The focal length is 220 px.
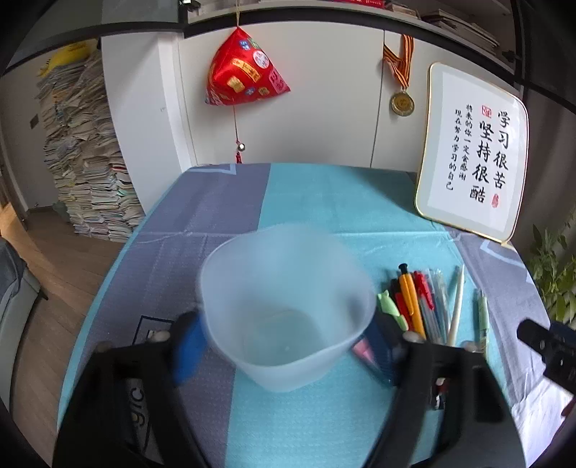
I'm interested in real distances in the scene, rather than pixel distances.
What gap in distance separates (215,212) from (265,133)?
35.5cm

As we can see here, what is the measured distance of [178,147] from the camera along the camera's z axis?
0.53 m

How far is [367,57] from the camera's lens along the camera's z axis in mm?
371

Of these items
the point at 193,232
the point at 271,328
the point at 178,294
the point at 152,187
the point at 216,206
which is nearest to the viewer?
the point at 271,328

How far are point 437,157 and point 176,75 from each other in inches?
24.51

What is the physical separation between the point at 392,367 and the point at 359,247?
0.560 ft

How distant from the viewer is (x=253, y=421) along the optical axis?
10.9 cm

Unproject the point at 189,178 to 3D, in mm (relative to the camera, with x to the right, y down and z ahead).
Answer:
(-178, -101, 354)

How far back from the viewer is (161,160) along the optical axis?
1.774 feet

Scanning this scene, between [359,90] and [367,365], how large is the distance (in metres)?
0.55

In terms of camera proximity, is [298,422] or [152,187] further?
[152,187]

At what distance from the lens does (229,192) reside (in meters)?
0.31

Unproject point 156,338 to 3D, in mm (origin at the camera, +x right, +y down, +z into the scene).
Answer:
(-53, 41, 70)

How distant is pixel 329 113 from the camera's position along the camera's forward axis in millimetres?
485

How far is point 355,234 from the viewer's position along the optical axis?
24.3cm

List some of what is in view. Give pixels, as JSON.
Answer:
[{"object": "empty cup", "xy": [286, 306]}]

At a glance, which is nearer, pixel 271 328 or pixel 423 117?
pixel 271 328

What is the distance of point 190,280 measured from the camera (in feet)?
0.65
